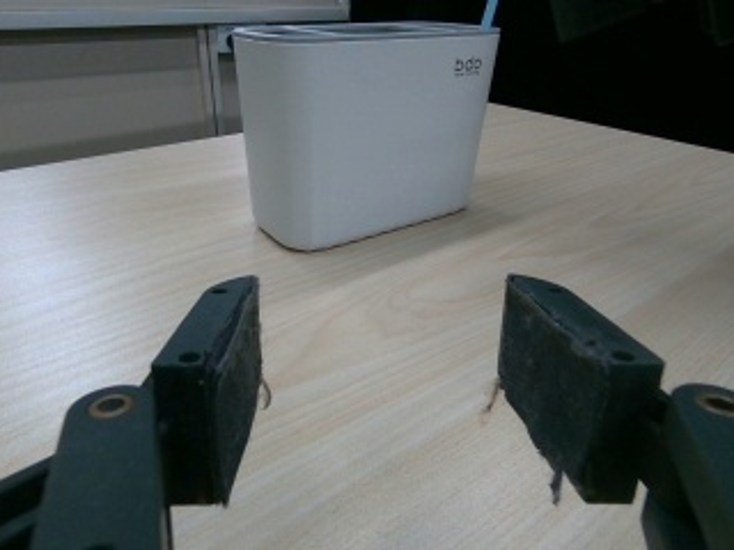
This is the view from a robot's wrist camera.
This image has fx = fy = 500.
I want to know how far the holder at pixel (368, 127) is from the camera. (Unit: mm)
Around 258 mm
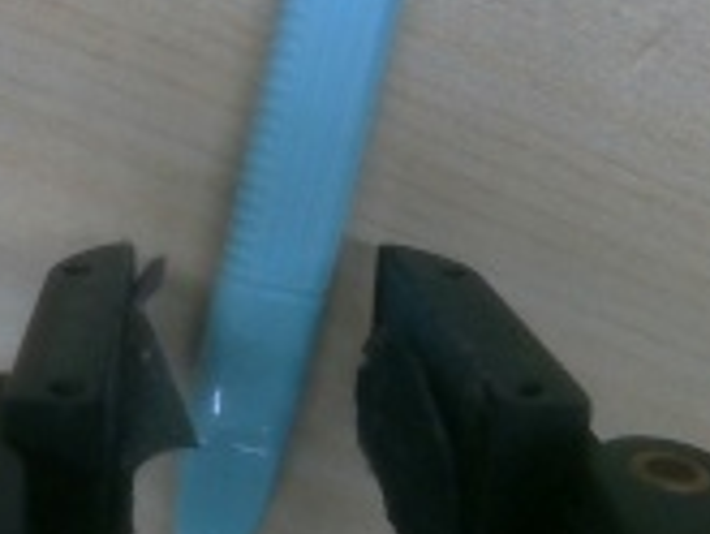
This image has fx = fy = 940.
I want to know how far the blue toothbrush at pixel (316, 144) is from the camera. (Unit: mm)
Around 109 mm
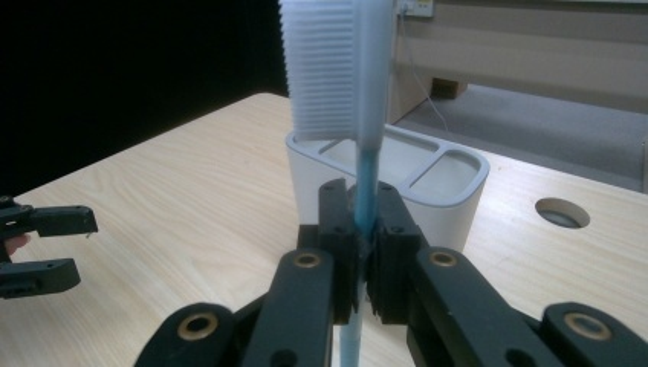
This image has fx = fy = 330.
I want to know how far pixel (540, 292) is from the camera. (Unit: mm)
Around 268 mm
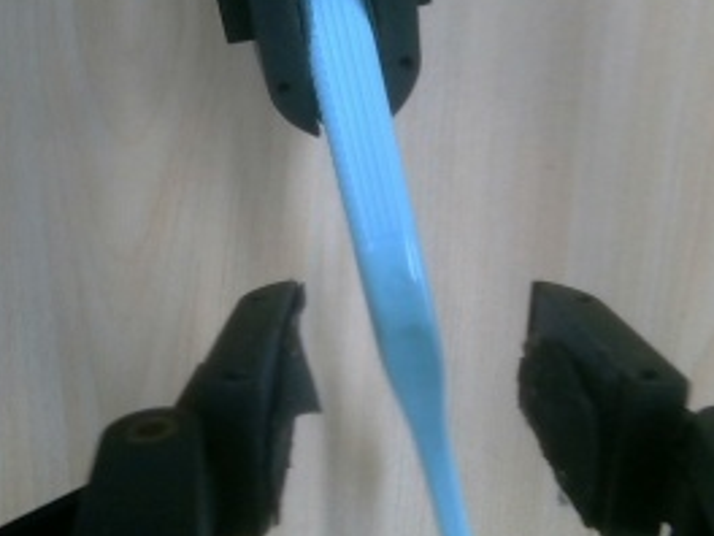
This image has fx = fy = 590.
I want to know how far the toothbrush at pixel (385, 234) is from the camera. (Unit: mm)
Around 93 mm
